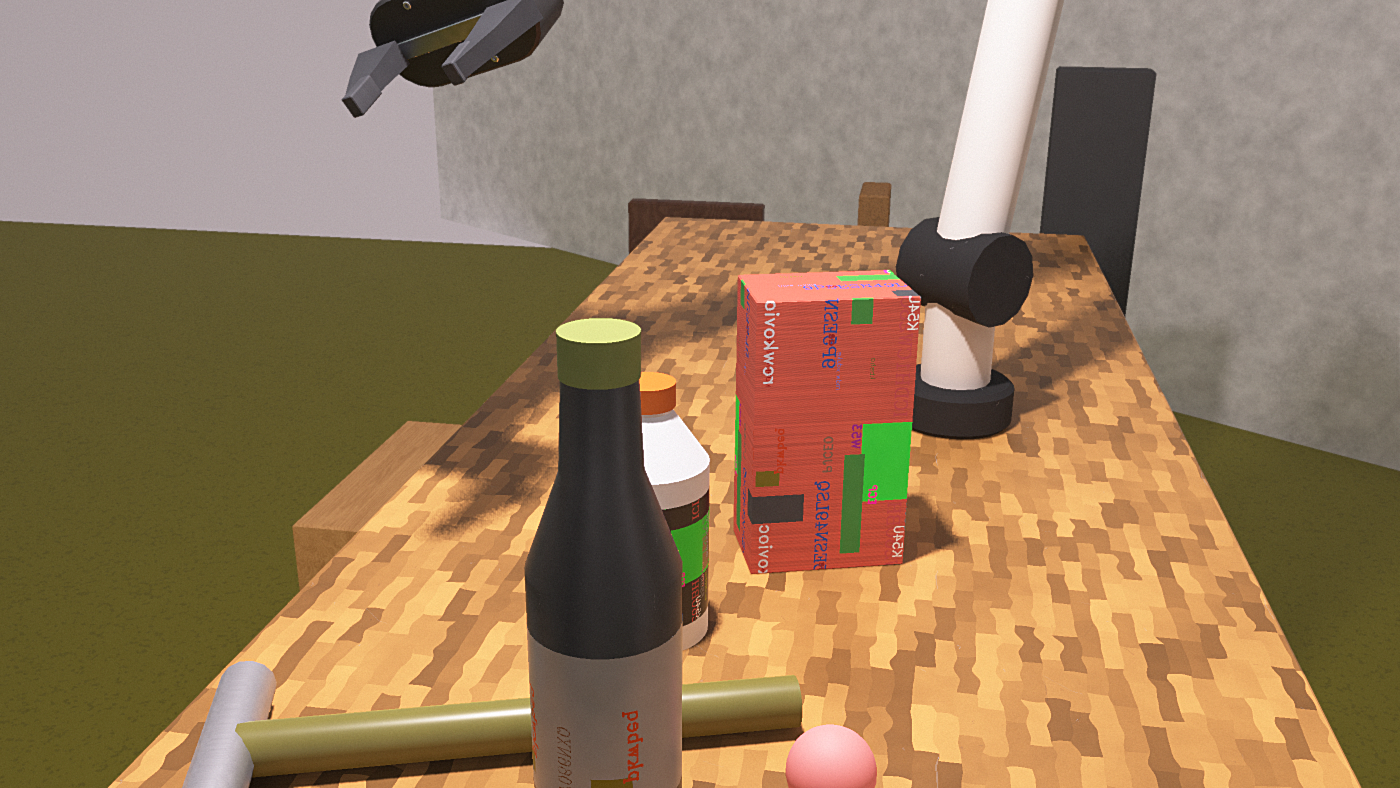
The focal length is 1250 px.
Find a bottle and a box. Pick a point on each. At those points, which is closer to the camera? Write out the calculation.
Bottle: pixel (603, 584), depth ≈ 44.7 cm
Box: pixel (823, 418), depth ≈ 72.9 cm
Depths: 44.7 < 72.9
Closer to the camera: bottle
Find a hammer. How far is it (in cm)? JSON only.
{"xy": [428, 730], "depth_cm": 57.1}
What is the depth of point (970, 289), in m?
0.917
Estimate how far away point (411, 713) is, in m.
0.576
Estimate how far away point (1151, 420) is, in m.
1.006
